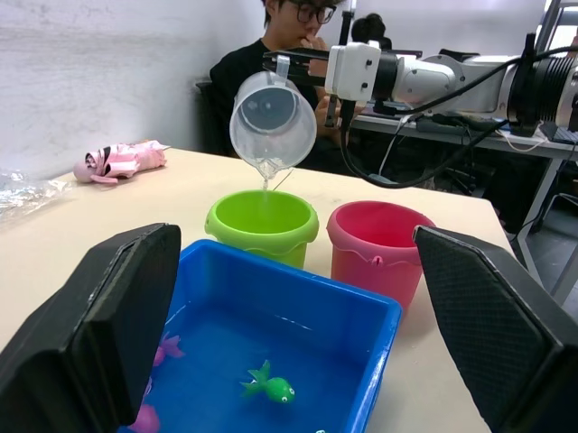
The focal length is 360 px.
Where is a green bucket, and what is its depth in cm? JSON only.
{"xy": [261, 226], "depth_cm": 43.2}
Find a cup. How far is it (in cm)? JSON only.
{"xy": [270, 117], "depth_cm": 42.1}
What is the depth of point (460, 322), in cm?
7.8
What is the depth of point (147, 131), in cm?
89.5
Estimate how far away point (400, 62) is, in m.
0.345
